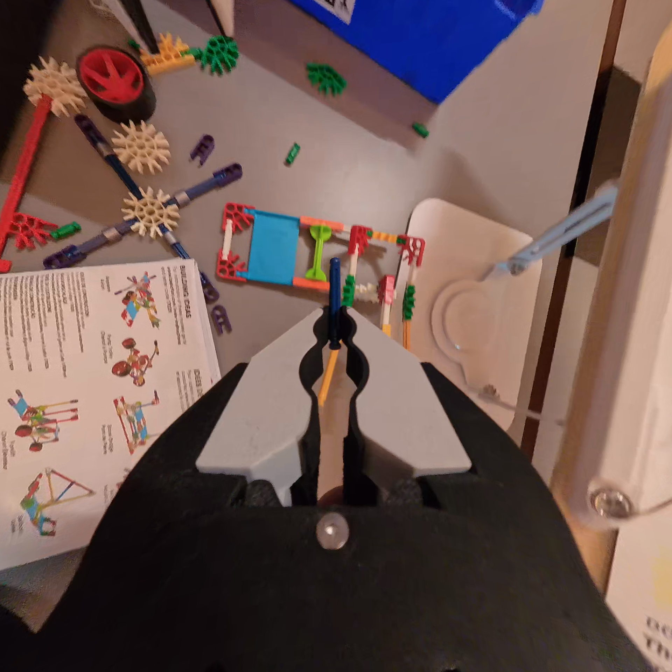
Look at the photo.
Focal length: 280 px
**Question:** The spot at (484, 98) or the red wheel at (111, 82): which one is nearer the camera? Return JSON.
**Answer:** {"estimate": "red wheel at (111, 82)"}

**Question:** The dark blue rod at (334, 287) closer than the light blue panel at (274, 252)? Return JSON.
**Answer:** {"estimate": true}

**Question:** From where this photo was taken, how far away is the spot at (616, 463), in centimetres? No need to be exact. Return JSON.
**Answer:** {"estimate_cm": 11}

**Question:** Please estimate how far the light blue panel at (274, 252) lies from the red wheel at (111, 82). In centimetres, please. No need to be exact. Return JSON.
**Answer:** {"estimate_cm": 16}

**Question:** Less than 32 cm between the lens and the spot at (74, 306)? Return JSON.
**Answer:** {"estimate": true}

